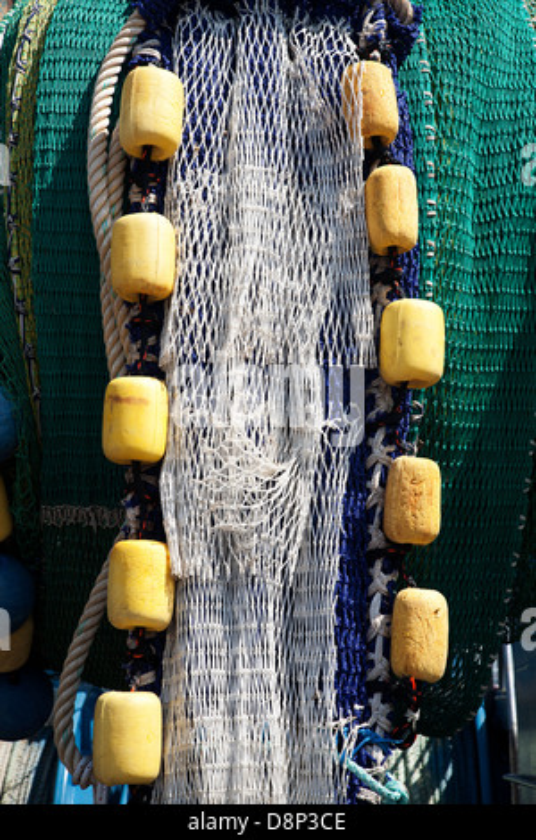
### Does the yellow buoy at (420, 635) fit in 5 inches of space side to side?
Yes

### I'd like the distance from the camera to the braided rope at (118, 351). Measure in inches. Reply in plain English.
The camera is separated from the braided rope at (118, 351) by 100.0 inches.

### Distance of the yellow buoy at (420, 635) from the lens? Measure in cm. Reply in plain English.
The estimated depth of the yellow buoy at (420, 635) from the camera is 243.4 centimeters.

